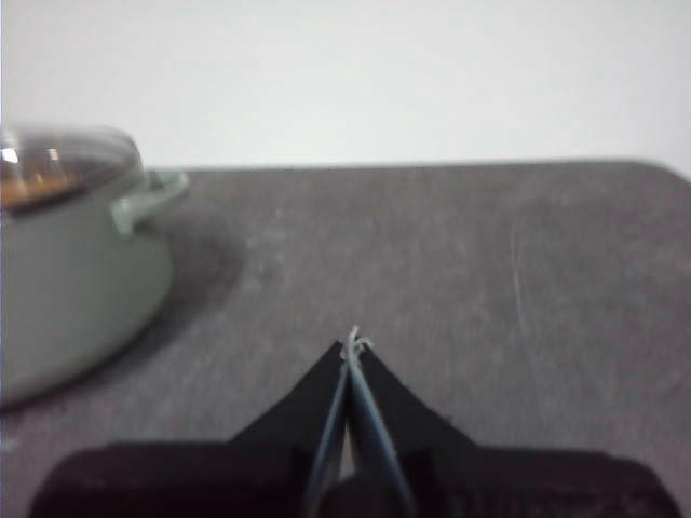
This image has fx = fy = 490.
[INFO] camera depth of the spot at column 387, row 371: 10.7 cm.
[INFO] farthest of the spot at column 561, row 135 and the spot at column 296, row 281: The spot at column 561, row 135.
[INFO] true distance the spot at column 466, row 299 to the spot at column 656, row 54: 50.1 cm.
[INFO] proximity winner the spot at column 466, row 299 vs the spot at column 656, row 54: The spot at column 466, row 299.
